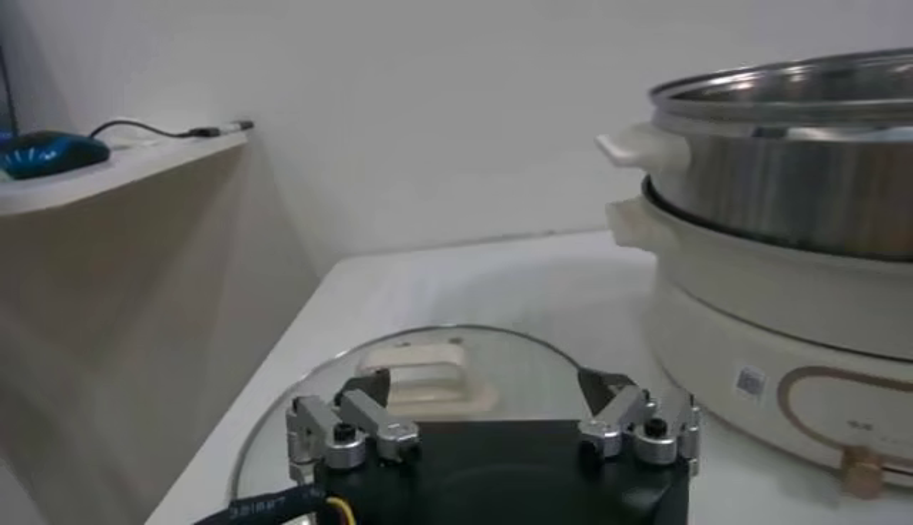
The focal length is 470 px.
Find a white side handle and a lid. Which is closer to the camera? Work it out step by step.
White side handle: pixel (645, 149), depth: about 29.9 cm
Lid: pixel (471, 373), depth: about 35.5 cm
Depths: 29.9 < 35.5
Closer to the camera: white side handle
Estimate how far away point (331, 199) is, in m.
0.709
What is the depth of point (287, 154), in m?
0.686
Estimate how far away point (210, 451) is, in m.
0.378
